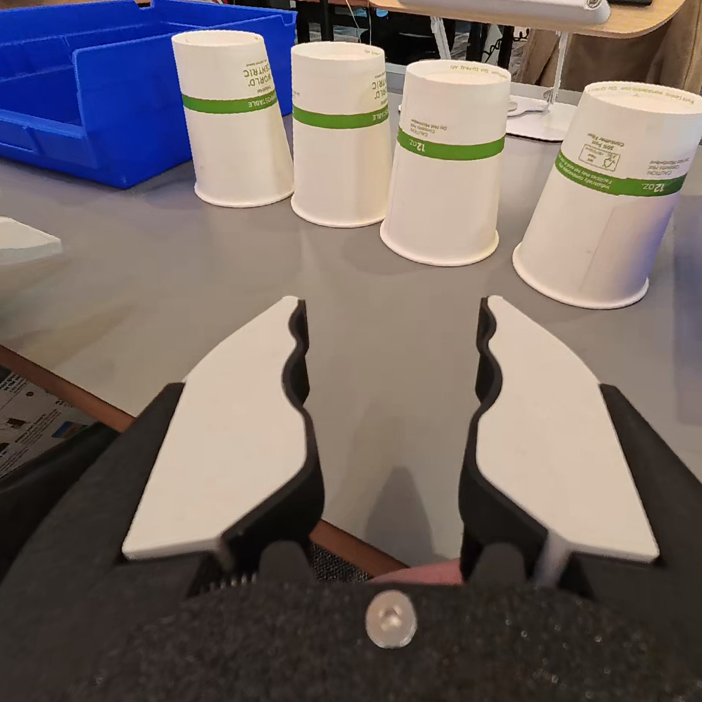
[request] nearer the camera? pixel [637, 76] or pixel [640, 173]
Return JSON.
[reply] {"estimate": "pixel [640, 173]"}
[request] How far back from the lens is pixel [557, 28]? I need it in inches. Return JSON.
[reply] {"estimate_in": 14.7}
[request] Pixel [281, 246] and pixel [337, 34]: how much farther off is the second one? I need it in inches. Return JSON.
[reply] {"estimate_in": 115.2}
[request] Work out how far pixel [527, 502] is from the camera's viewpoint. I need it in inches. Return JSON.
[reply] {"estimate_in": 2.6}
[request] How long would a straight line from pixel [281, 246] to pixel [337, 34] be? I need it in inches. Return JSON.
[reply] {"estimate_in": 150.6}
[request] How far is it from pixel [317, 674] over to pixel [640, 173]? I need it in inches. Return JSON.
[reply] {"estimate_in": 9.6}
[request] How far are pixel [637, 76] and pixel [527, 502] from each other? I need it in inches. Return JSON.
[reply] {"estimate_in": 73.8}
